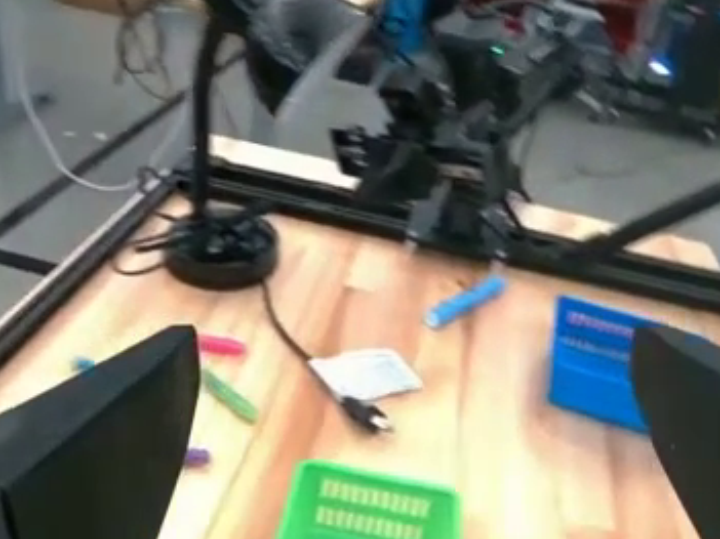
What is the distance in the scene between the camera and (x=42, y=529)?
0.064 meters

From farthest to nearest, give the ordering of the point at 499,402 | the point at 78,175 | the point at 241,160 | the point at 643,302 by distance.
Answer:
the point at 78,175 > the point at 241,160 > the point at 643,302 > the point at 499,402

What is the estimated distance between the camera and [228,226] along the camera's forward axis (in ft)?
2.370

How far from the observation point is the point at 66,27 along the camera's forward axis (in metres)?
3.891

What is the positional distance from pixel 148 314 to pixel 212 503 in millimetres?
229

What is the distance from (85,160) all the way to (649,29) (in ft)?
11.303

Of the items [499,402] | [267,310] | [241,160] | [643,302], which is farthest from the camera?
[241,160]

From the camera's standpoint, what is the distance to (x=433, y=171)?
62.7cm

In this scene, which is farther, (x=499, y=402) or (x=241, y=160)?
(x=241, y=160)

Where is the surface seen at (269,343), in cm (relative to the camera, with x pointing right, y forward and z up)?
(-8.7, 64.6, -7.1)

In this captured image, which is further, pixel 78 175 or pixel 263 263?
pixel 78 175

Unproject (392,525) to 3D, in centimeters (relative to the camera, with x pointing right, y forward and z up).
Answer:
(2.3, 47.8, -18.2)

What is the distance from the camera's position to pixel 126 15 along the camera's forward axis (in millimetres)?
2015

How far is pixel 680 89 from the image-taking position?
3982mm

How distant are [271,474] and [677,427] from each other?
1.511 ft

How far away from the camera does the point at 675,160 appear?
11.822 feet

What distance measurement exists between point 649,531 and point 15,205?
7.698ft

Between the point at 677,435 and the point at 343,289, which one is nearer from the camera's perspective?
the point at 677,435

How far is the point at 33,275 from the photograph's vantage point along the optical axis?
2.025 metres

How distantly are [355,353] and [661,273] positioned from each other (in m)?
0.437

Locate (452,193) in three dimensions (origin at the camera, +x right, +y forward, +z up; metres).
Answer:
(0.111, 0.799, 0.092)

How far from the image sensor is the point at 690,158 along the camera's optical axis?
12.023 feet

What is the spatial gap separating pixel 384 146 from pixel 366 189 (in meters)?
0.050
